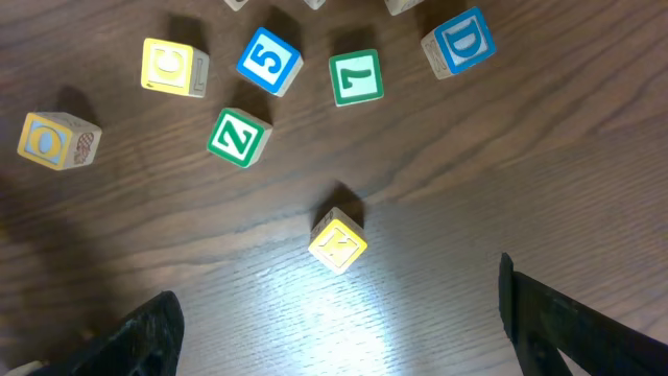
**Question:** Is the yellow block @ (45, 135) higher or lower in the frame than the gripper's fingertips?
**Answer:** Higher

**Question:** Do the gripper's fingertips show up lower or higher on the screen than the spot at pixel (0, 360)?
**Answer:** Higher

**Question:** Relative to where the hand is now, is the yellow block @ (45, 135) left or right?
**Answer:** Left

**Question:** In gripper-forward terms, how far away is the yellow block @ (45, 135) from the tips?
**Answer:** 0.14 metres

